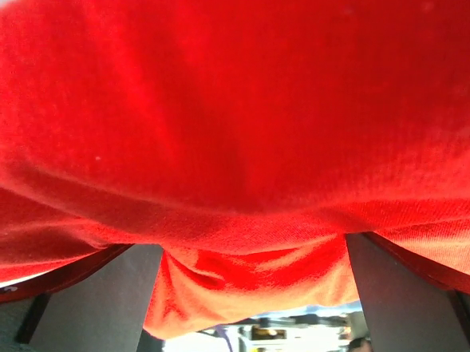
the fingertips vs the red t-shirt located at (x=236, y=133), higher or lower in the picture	lower
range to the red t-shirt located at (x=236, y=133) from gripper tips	6.3cm
